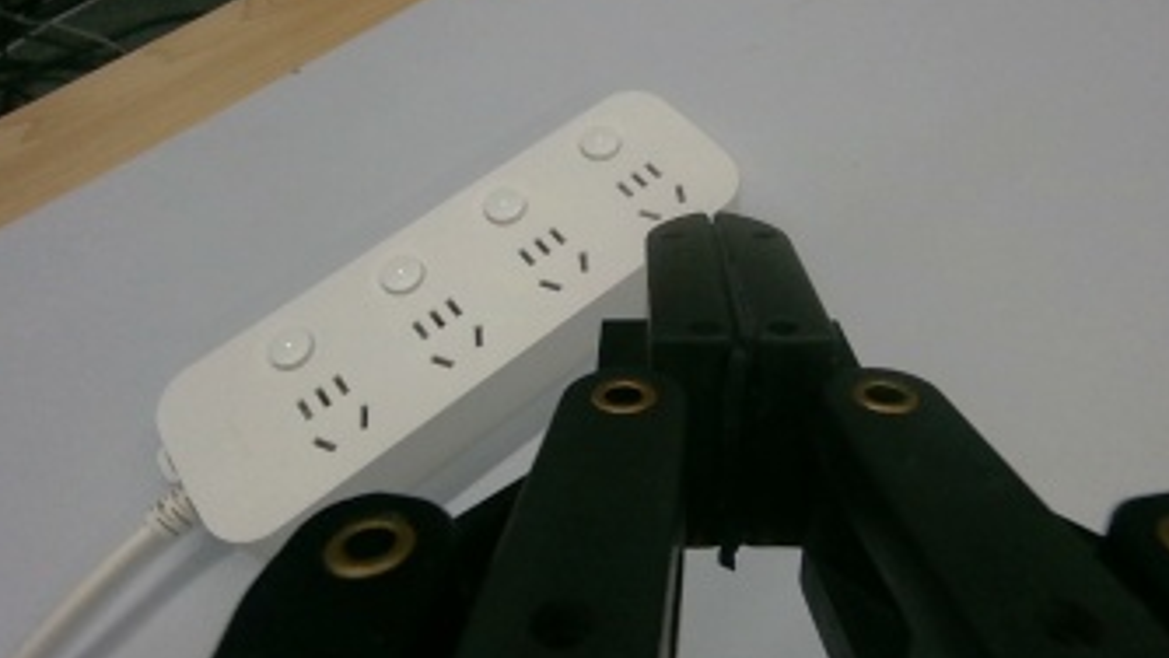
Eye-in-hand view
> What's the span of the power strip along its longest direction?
201 mm or so.
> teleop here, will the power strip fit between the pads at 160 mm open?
yep
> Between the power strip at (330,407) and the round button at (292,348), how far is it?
Just about 26 mm.
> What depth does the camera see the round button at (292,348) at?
Maybe 242 mm.
